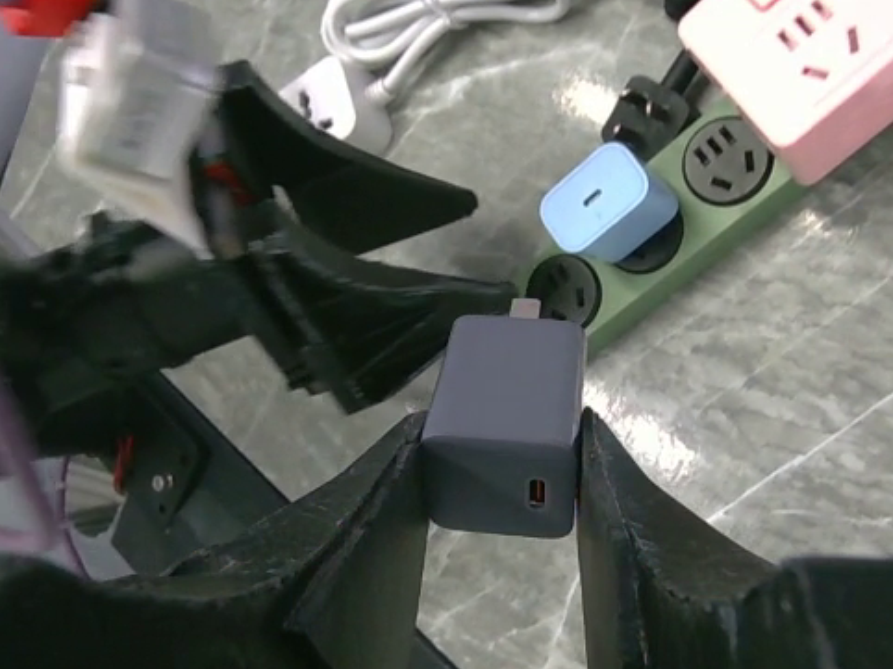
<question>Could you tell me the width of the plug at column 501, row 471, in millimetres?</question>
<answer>26 mm</answer>
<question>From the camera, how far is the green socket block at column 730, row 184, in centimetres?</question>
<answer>29.3 cm</answer>
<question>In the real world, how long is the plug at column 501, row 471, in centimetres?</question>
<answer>4.2 cm</answer>
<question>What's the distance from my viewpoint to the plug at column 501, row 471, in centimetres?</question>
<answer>12.7 cm</answer>
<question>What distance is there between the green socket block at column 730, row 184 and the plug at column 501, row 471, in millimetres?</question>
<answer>206 mm</answer>
